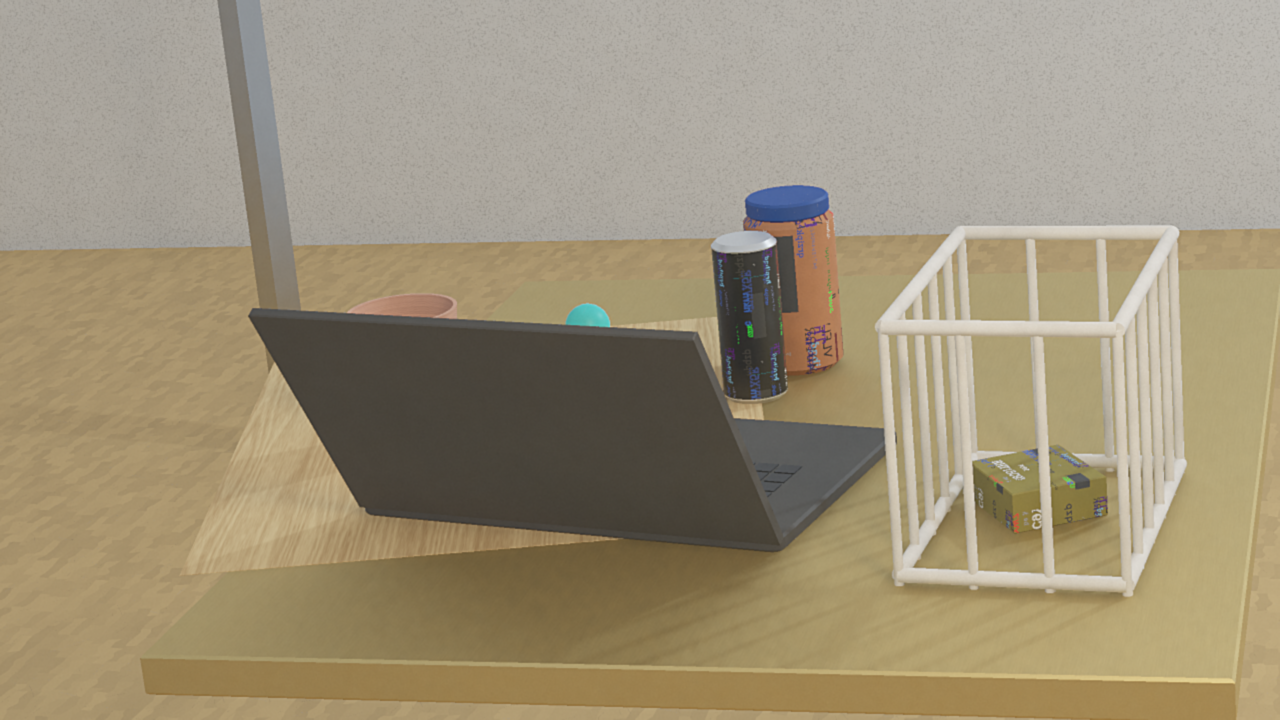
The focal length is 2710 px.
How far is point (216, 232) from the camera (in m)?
5.75
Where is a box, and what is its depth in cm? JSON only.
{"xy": [1019, 489], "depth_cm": 188.4}
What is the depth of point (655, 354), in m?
1.76
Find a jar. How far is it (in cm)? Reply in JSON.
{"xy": [803, 272], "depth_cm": 223.8}
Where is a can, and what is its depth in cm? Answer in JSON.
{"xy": [749, 317], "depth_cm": 218.2}
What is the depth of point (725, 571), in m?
1.87
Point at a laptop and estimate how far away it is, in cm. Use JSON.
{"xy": [555, 429], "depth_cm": 187.0}
